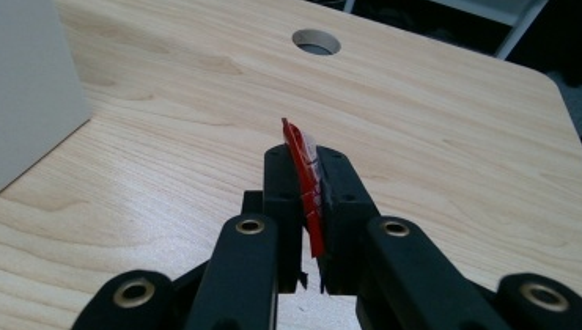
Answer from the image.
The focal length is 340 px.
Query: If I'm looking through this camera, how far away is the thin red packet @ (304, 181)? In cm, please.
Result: 9.0 cm.
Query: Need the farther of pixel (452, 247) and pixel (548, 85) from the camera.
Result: Pixel (548, 85) is the more distant one.
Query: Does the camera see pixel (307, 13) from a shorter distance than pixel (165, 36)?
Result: No.
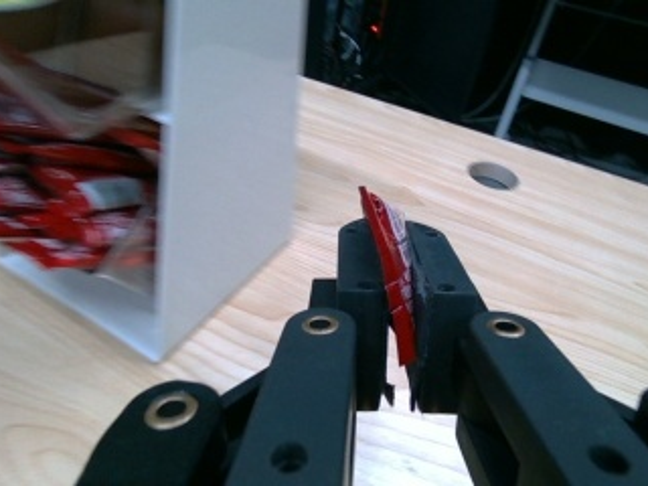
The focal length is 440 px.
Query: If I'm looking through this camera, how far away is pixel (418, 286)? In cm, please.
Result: 8.5 cm.
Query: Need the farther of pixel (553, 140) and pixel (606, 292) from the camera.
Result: Pixel (553, 140) is the more distant one.
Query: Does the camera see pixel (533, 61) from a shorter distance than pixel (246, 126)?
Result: No.
